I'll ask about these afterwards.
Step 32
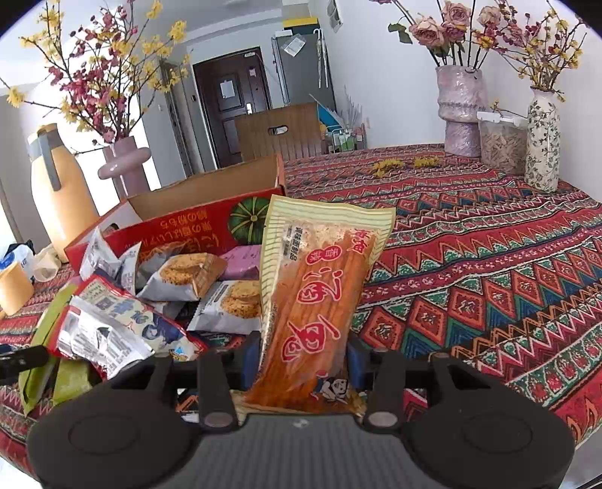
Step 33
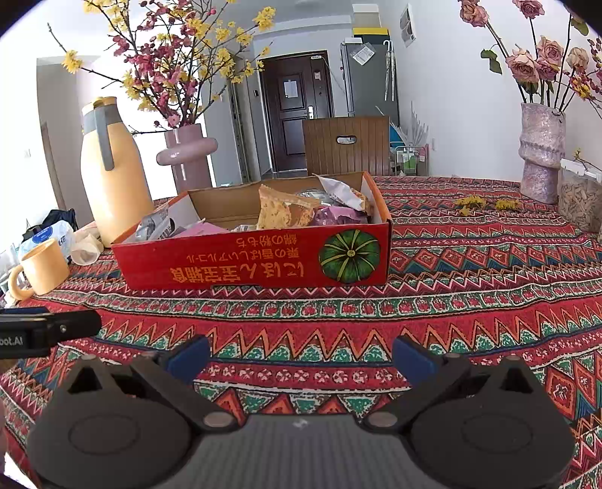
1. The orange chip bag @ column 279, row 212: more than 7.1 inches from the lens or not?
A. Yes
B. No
A.
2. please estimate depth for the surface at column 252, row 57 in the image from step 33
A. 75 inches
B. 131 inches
B.
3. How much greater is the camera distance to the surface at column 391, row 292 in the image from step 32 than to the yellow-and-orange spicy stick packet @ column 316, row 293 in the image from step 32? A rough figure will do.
3 inches
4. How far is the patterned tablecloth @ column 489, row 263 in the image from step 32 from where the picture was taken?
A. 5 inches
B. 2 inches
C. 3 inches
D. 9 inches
D.
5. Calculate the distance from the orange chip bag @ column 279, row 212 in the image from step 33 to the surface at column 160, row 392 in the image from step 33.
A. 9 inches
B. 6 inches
A.
